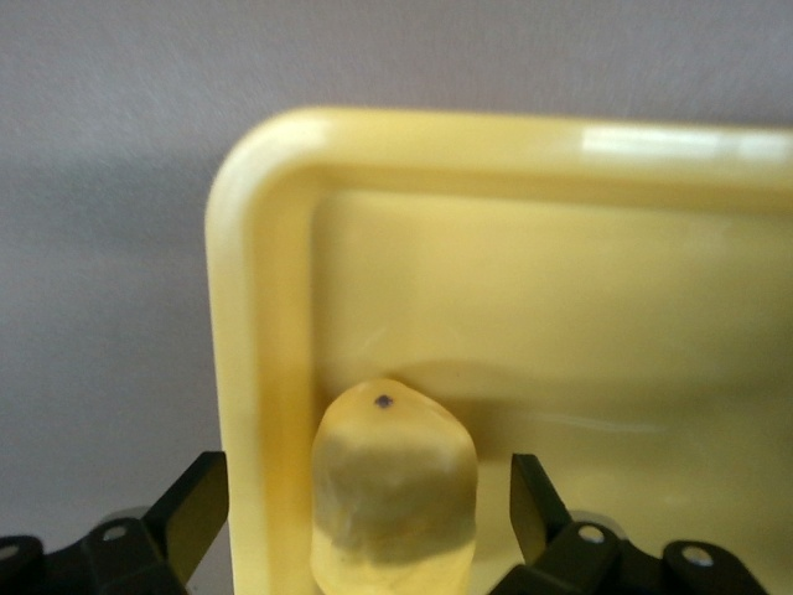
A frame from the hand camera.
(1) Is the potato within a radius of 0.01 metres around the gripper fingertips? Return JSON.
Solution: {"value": false}
